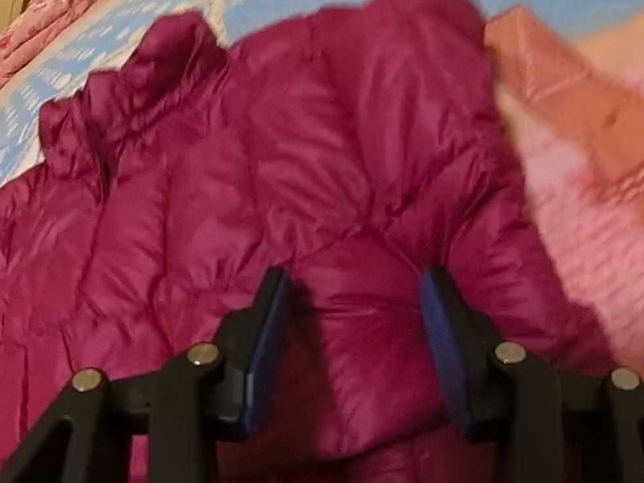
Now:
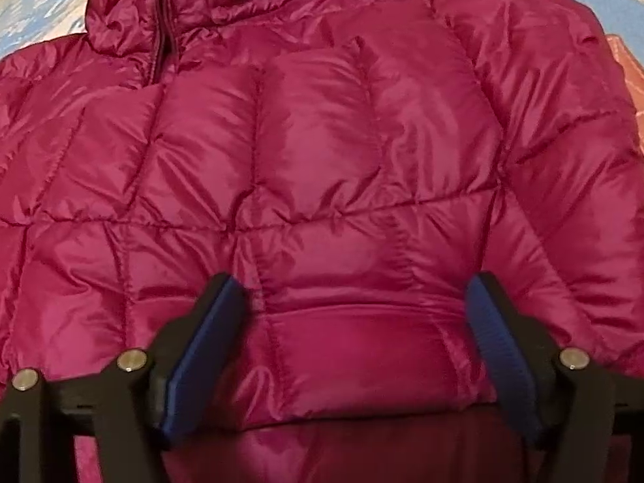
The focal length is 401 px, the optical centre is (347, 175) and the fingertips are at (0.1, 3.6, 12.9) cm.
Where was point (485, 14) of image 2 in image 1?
[349, 44]
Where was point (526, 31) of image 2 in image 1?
[386, 53]
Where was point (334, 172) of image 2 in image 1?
[224, 246]
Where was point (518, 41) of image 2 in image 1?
[375, 66]
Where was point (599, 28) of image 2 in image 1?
[469, 13]
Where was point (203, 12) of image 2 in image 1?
[124, 124]
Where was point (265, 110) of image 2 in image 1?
[172, 205]
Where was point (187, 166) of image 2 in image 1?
[117, 266]
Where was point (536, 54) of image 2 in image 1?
[387, 75]
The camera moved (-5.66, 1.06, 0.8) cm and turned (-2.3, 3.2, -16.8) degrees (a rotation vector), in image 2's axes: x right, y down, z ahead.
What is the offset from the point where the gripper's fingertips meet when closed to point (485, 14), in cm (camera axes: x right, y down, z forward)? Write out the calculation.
In image 1: (349, 44)
Lens distortion: too large to triangulate
Estimated depth ≈ 17.8 cm
Right of the camera ≈ 6.8 cm
Down from the camera ≈ -8.0 cm
Offset = (right, down, depth) - fingertips = (6.8, -8.0, 17.8) - (0.1, 3.6, 12.9) = (6.7, -11.6, 4.9) cm
Between the fingers? no
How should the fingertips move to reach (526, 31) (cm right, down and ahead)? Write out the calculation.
In image 1: (386, 53)
Lens distortion: too large to triangulate
Estimated depth ≈ 15.6 cm
Right of the camera ≈ 7.9 cm
Down from the camera ≈ -6.4 cm
Offset = (right, down, depth) - fingertips = (7.9, -6.4, 15.6) - (0.1, 3.6, 12.9) = (7.8, -10.0, 2.7) cm
Between the fingers? no
